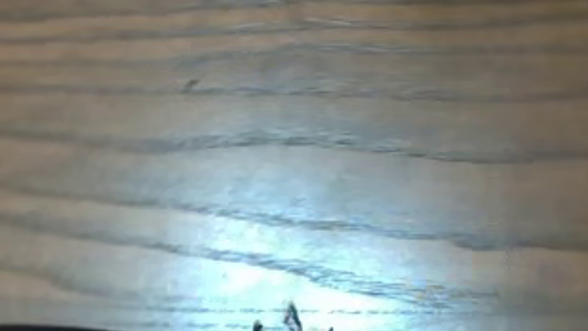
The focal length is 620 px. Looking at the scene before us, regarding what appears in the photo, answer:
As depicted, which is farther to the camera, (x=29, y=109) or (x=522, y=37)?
(x=29, y=109)

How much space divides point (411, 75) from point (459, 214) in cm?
4.1

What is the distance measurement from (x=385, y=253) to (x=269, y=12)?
0.075 metres

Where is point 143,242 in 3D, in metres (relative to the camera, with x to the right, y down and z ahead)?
(-0.047, 0.024, 0.190)

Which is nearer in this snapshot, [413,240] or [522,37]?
[522,37]

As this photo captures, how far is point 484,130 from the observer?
0.538 ft

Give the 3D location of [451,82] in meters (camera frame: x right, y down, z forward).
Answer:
(0.041, -0.021, 0.161)

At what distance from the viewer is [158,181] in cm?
18.3

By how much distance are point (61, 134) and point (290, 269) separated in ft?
0.259

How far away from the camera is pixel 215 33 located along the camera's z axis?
166 mm

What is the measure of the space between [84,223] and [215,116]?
5.7 centimetres

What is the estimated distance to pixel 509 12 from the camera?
0.153 meters

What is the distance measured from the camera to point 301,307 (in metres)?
0.190

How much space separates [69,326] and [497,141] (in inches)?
5.85

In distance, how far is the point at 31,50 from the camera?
6.88 inches

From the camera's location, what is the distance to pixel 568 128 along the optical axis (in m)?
0.161

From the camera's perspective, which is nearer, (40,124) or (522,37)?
(522,37)

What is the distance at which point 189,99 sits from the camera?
17.3cm

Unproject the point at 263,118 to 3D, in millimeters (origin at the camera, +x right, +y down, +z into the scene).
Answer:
(-8, -13, 171)

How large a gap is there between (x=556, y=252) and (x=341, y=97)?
0.074 m

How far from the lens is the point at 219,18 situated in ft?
0.539
